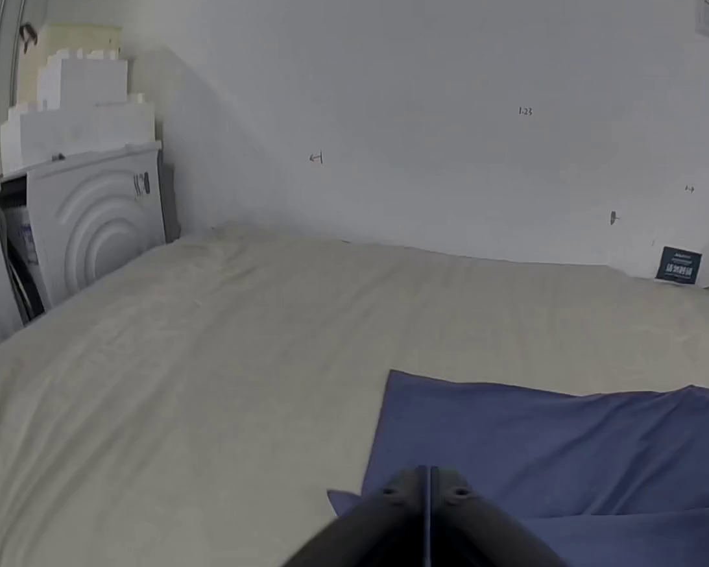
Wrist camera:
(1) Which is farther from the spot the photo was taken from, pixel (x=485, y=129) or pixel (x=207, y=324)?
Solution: pixel (x=485, y=129)
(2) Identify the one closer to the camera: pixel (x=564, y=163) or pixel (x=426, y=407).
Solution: pixel (x=426, y=407)
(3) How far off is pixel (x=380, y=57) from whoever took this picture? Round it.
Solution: around 101 centimeters
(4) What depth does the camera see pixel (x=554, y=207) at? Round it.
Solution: around 102 centimeters
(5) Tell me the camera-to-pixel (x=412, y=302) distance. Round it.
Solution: around 75 centimeters
